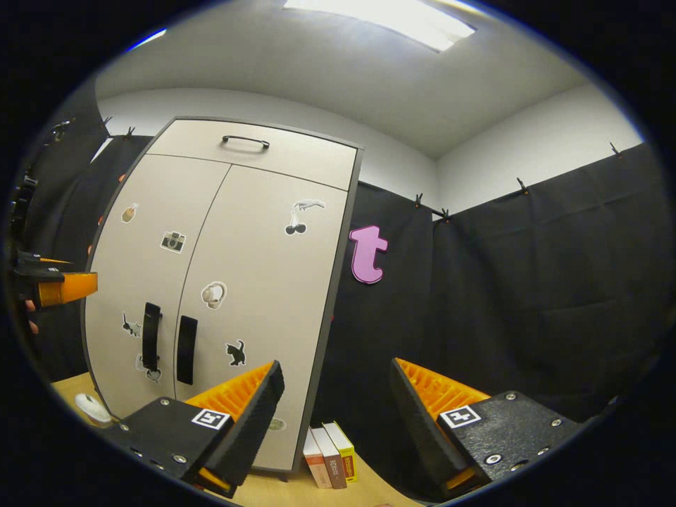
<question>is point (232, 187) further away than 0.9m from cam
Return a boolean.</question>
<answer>False</answer>
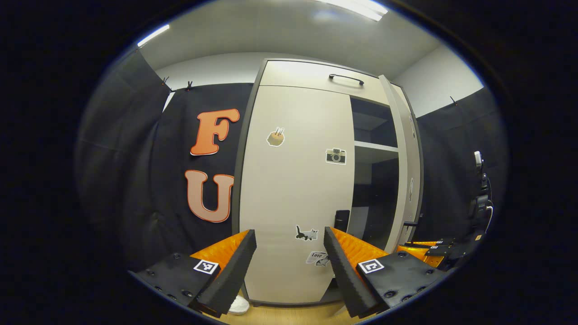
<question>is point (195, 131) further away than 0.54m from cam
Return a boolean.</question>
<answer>True</answer>
